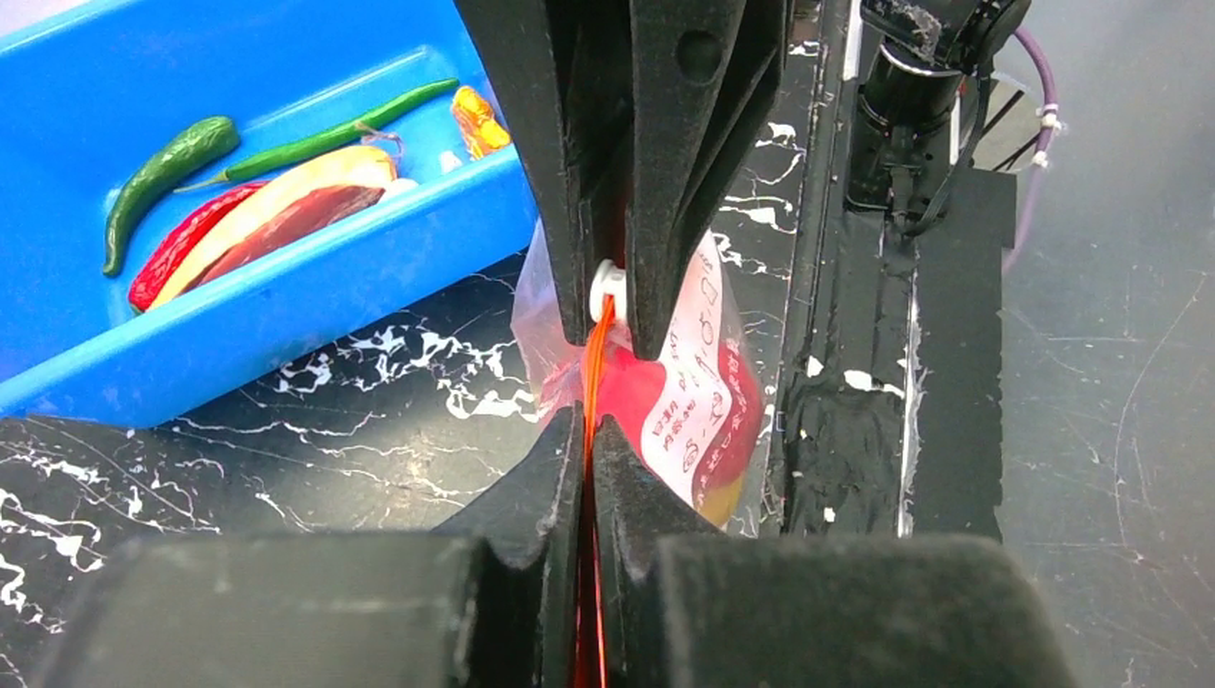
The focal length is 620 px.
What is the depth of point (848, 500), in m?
0.369
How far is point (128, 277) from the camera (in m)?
0.492
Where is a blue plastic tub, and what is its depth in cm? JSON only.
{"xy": [128, 68], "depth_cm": 47.4}
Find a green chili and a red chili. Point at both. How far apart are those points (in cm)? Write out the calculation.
Green chili: at (377, 118), depth ≈ 51.6 cm
Red chili: at (204, 218), depth ≈ 47.4 cm
Difference across the image ≈ 15.1 cm
Depth difference = 51.6 − 47.4 = 4.2 cm
Distance = √(difference across the image² + depth difference²) = √(15.1² + 4.2²) = 15.7 cm
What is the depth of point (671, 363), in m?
0.172
